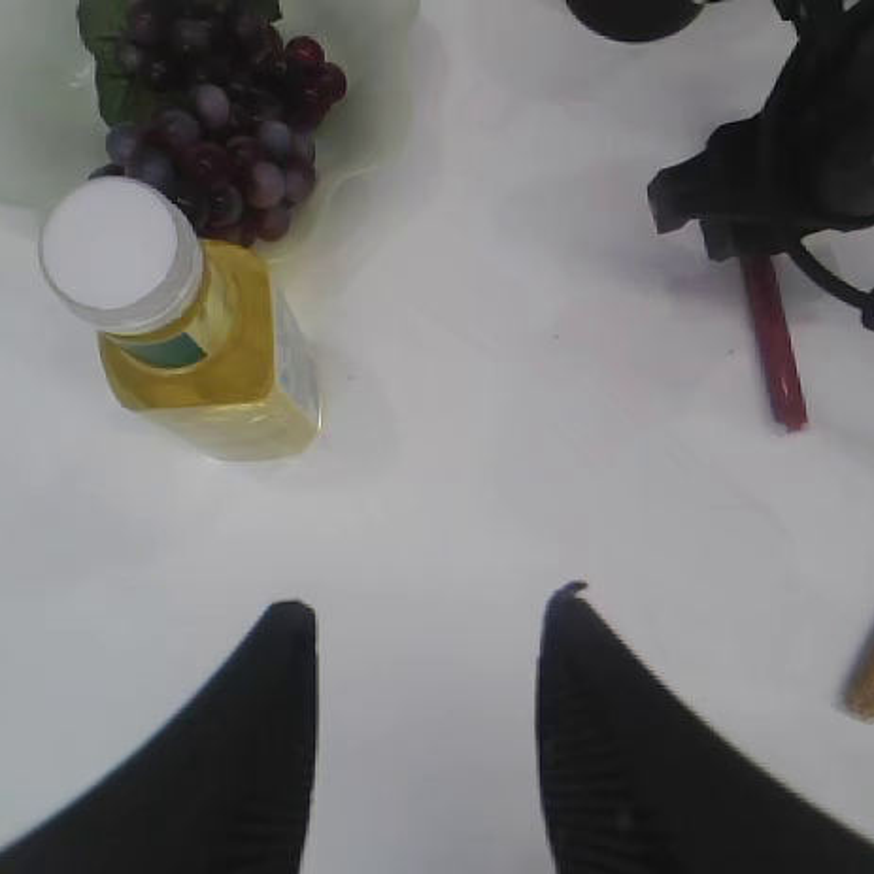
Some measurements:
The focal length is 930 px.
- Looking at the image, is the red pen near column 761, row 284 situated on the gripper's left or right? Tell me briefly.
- The red pen near column 761, row 284? right.
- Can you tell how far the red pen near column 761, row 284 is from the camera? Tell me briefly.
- Looks like 17.3 in.
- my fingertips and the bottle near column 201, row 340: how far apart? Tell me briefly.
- Looks like 7.5 in.
